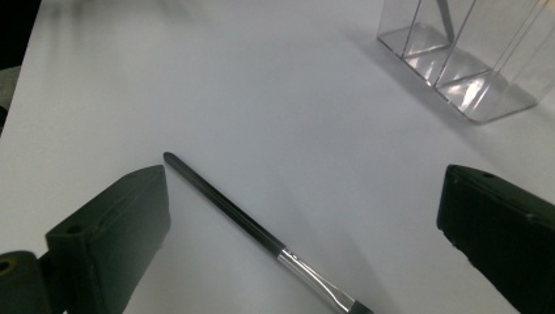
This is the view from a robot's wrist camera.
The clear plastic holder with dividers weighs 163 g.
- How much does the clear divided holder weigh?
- 163 g
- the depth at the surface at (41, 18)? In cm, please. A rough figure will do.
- approx. 33 cm
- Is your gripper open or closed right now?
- Open
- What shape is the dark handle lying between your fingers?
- Long, thin and straight
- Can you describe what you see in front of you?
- A slim brush with a black handle and a silvery metal collar lies on a plain pale surface between my two dark gripper fingers. Behind it, towards the upper right, is part of a clear plastic holder with dividers. The rest of the surface is mostly empty.
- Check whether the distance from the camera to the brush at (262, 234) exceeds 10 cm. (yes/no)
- yes
